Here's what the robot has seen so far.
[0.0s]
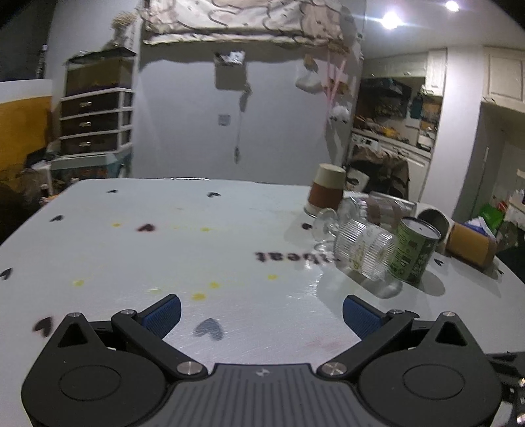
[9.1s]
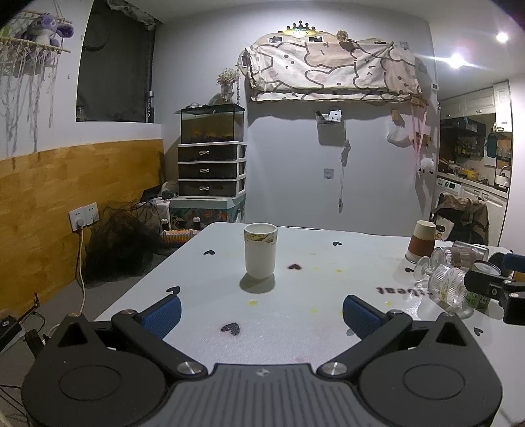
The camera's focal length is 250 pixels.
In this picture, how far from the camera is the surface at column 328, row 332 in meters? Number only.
0.343
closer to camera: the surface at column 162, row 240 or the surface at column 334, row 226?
surface at column 162, row 240
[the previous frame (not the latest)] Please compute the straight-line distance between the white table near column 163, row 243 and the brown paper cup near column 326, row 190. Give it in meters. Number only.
0.312
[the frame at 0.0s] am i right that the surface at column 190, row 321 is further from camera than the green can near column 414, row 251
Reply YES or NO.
NO.
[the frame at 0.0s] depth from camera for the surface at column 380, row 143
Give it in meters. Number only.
2.391
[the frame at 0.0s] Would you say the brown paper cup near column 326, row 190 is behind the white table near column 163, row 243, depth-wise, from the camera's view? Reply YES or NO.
YES.
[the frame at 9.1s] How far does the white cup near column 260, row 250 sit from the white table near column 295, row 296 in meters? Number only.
0.107
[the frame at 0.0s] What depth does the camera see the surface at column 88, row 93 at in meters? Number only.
0.693
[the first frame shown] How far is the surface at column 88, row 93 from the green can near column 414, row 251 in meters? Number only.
1.199
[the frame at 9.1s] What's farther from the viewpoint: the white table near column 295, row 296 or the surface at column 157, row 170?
surface at column 157, row 170
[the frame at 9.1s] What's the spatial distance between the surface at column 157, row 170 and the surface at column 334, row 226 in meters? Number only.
1.106
